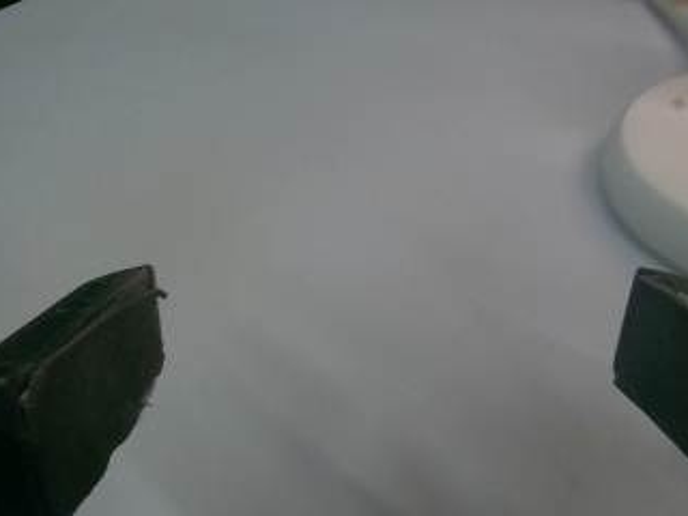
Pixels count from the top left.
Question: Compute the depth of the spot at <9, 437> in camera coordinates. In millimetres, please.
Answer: Around 56 mm.

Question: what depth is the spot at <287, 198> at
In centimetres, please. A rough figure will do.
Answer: That's 23 cm.

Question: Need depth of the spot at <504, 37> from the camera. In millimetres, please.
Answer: About 313 mm from the camera.

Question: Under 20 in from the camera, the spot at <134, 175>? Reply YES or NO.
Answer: YES.

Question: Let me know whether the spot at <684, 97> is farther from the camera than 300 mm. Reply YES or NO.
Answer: NO.

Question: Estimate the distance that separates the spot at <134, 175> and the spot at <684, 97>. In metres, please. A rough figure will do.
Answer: That's roughly 0.27 m.

